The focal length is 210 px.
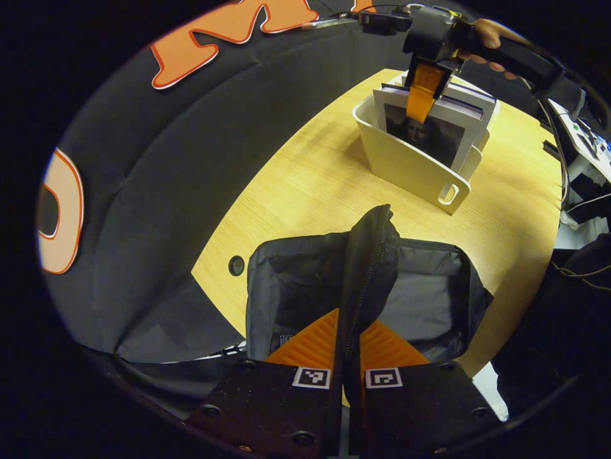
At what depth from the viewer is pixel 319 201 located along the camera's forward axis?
1.487 ft

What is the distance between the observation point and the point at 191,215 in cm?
44.3

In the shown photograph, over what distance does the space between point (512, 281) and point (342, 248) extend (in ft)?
1.255

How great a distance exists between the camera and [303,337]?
101 mm

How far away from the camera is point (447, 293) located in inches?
11.01

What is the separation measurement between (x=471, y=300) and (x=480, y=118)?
320 millimetres

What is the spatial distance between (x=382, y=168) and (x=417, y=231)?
0.160 metres

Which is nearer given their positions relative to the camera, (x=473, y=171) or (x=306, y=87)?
(x=473, y=171)

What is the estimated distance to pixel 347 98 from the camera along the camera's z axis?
52.2 centimetres

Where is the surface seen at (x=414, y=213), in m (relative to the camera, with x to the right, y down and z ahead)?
(0.216, -0.039, 0.366)

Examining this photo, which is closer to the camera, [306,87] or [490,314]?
[490,314]

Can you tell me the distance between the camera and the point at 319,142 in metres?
0.505

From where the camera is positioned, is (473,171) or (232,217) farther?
(232,217)

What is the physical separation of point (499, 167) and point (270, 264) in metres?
0.596

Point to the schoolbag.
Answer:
(368, 280)

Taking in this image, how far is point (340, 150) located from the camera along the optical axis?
474 millimetres

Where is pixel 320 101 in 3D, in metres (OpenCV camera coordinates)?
(0.024, -0.434, 0.495)

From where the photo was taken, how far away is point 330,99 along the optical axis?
51.8 cm
